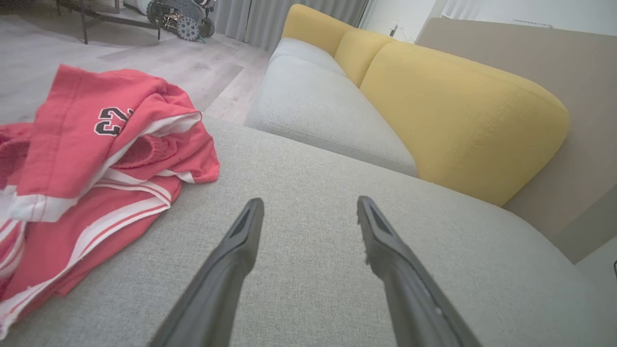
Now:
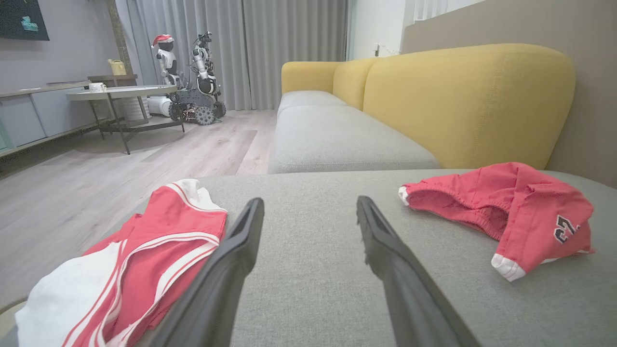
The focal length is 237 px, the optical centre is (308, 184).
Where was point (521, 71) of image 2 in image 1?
[527, 111]
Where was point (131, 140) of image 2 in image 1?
[93, 28]
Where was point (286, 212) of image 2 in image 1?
[260, 183]
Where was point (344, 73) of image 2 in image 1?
[353, 41]
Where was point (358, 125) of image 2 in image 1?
[353, 103]
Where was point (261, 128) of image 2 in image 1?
[247, 66]
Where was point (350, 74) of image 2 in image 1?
[359, 45]
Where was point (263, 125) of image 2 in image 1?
[251, 64]
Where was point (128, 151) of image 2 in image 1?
[86, 40]
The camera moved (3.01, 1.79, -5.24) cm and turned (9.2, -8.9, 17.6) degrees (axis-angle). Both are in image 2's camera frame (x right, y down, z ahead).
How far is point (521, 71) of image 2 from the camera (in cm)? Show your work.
Match in image 1: (527, 111)
Lens distortion: too large to triangulate
Depth by eye ≈ 60.3 cm
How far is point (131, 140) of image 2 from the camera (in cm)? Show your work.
Match in image 1: (93, 28)
Lens distortion: too large to triangulate
Depth by eye ≈ 208.8 cm
